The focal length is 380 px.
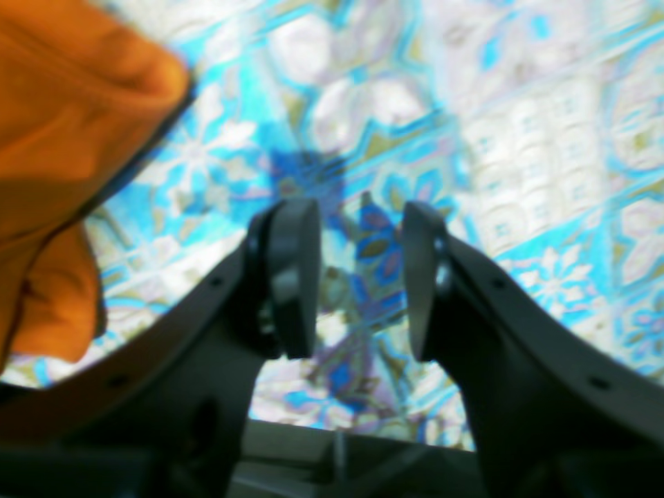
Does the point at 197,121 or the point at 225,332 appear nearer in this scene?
the point at 225,332

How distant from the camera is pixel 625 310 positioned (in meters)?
0.287

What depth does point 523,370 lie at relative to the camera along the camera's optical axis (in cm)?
6.1

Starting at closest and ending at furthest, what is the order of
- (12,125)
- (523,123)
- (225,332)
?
(225,332) < (12,125) < (523,123)

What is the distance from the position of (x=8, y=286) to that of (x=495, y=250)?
268 mm

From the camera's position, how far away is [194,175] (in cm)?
19.4

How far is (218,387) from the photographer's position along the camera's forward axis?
77mm

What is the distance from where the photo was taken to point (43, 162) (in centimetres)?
16.8

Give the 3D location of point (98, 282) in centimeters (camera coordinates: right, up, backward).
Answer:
(-11.9, -1.7, -20.1)

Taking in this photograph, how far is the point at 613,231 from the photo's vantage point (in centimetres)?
25.9

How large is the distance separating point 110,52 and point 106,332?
0.463 ft

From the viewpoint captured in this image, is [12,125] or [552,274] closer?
[12,125]

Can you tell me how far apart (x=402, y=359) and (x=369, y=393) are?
0.113 feet

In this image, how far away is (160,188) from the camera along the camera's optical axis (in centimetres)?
19.3

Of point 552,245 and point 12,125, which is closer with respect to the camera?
point 12,125

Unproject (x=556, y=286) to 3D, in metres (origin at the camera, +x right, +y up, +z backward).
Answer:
(0.164, -0.027, -0.266)

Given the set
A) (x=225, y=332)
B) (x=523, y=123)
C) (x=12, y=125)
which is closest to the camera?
(x=225, y=332)

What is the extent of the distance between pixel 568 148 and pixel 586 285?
0.353ft

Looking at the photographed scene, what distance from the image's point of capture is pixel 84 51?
16.1cm

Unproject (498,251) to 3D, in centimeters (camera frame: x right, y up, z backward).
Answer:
(11.1, -0.2, -24.6)

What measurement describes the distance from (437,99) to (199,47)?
0.399 ft

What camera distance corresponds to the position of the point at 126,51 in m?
0.165

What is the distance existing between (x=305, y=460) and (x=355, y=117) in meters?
0.237
